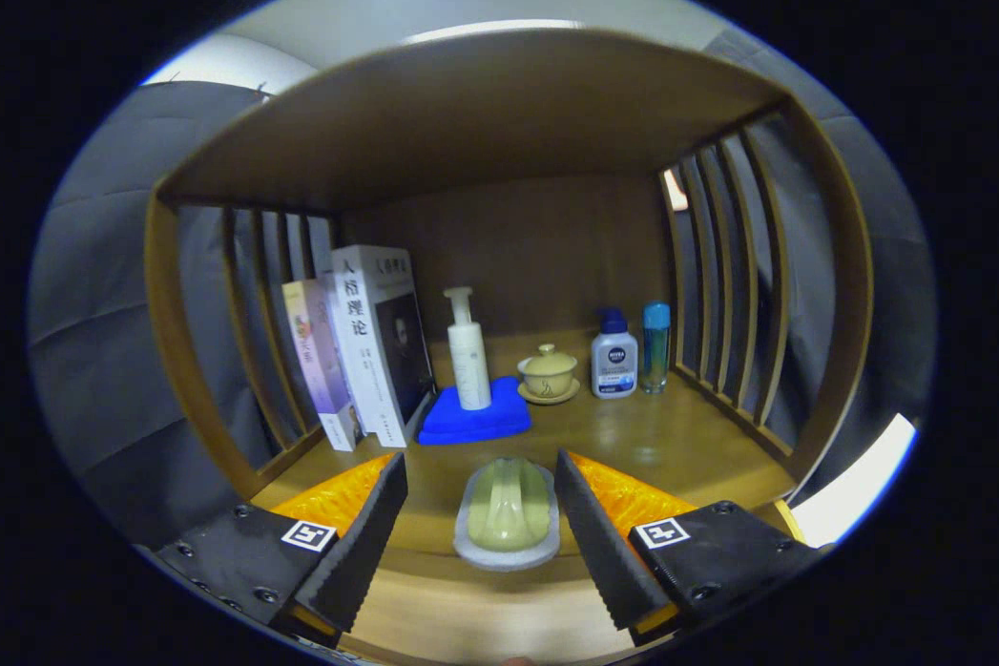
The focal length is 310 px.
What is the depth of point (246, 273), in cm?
28.1
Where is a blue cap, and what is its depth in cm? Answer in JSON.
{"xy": [613, 322], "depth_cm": 37.9}
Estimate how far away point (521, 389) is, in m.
0.440
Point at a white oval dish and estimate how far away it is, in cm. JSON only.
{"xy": [504, 551], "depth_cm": 15.7}
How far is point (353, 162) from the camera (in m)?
0.258
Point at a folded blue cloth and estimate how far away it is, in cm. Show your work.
Pixel: (479, 421)
Opposite edges: (423, 423), (525, 402)
Span in pixels = √((525 - 423)² + (423 - 402)²) = 104 px
Physical span ≈ 13.0 cm
Depth = focal length · physical span / span in pixels = 310 · 13.0 / 104 = 38.8 cm
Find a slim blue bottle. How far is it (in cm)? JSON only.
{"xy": [655, 347], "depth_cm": 37.6}
